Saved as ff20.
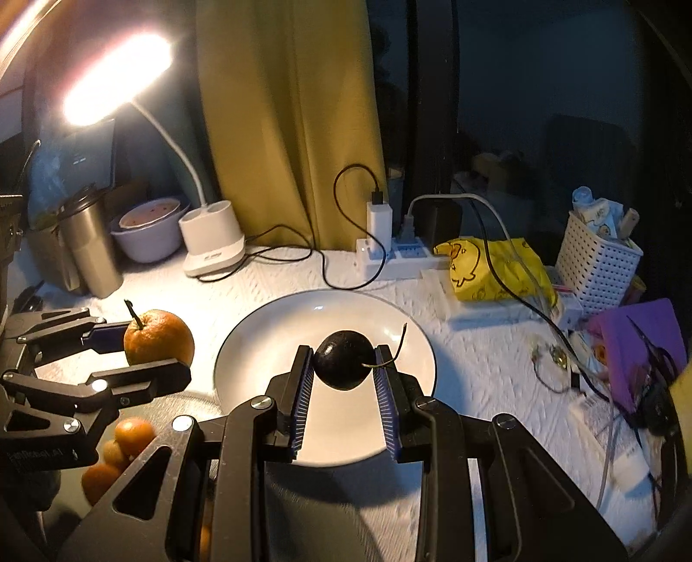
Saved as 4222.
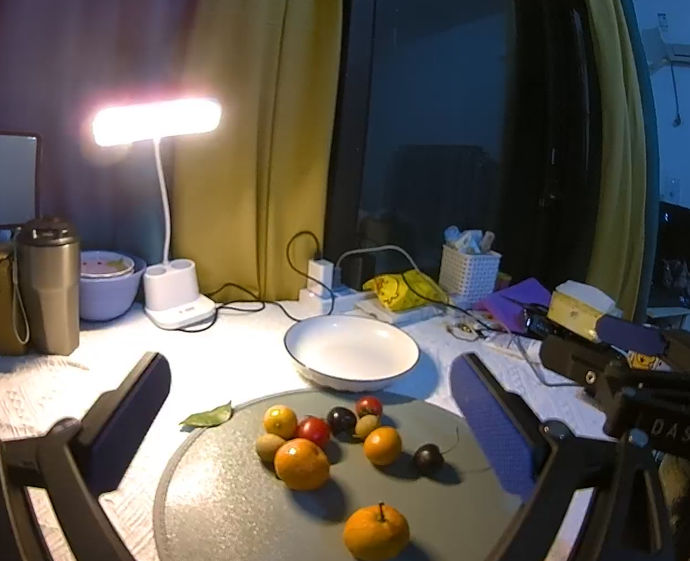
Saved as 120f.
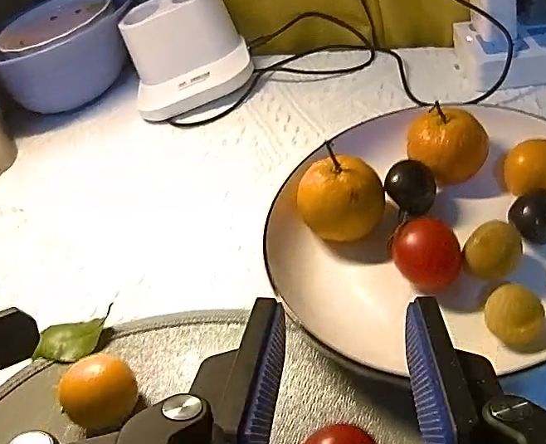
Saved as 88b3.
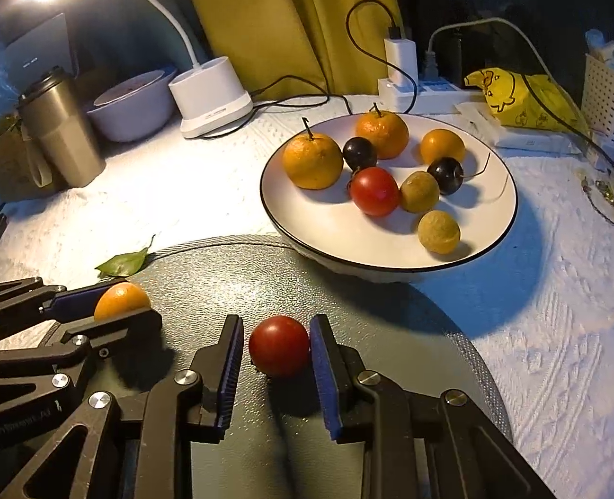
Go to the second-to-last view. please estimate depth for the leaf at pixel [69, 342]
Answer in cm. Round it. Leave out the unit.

26

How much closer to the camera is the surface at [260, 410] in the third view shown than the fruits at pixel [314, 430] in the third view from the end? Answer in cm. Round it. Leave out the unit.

19

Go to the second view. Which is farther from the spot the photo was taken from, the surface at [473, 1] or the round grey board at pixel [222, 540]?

surface at [473, 1]

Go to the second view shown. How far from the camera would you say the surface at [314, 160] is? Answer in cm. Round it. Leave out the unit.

53

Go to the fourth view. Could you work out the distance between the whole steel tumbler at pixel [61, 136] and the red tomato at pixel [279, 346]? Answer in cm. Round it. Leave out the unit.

37

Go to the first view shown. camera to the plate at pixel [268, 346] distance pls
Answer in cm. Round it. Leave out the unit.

24

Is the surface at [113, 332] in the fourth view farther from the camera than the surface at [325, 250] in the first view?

No

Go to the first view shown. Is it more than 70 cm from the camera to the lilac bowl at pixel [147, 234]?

No

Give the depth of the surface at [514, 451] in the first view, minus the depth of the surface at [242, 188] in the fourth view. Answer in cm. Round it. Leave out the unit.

-19

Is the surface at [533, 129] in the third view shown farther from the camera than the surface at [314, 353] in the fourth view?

Yes

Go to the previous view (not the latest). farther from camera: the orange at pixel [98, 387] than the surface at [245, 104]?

No

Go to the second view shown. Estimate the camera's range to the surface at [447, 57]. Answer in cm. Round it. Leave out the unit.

72

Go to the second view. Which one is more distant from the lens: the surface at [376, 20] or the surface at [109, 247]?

surface at [376, 20]

